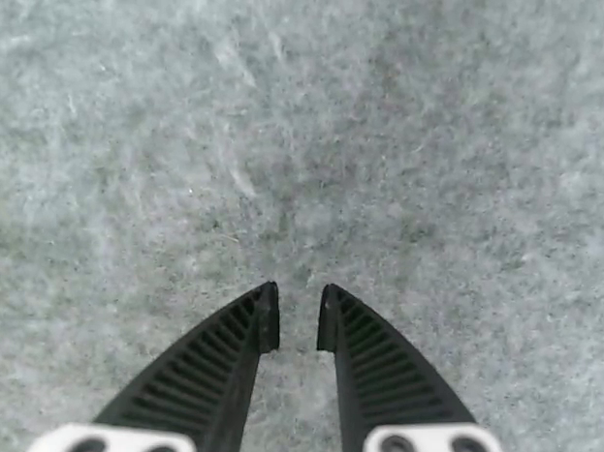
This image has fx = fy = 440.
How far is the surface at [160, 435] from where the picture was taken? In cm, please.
Around 7.3 cm.
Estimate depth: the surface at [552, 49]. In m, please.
Around 0.137 m.
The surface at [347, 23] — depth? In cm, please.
Around 13.5 cm.
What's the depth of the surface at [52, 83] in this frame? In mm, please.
Around 135 mm.
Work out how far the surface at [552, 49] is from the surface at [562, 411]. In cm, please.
Around 12.1 cm.
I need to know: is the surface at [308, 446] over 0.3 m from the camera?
No.
